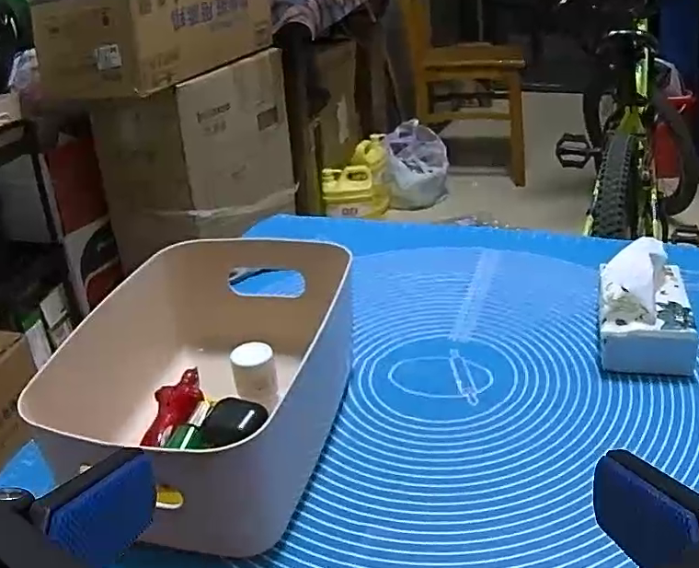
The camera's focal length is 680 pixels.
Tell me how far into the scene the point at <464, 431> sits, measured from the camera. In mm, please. 563
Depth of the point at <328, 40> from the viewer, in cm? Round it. 189
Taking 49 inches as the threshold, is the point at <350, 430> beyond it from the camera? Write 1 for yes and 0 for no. 0
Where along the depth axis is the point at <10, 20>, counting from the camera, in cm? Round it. 130
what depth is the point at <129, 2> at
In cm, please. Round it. 106
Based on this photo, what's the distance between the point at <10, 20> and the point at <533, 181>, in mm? 1711
